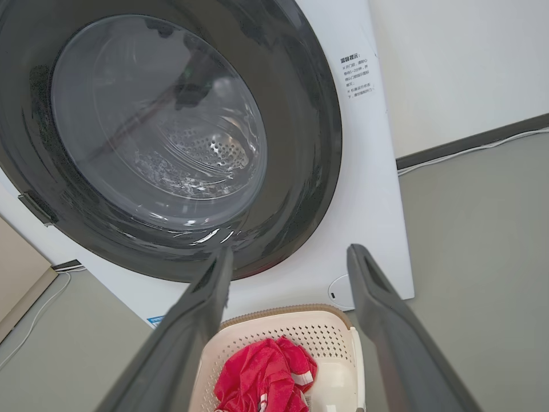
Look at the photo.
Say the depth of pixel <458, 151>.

93.7 cm

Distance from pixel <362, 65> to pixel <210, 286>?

35.4 cm

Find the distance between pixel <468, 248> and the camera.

62.1 cm

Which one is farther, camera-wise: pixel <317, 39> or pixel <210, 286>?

Pixel <317, 39>

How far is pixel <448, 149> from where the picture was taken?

93.9 cm

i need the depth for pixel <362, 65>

35.2 cm

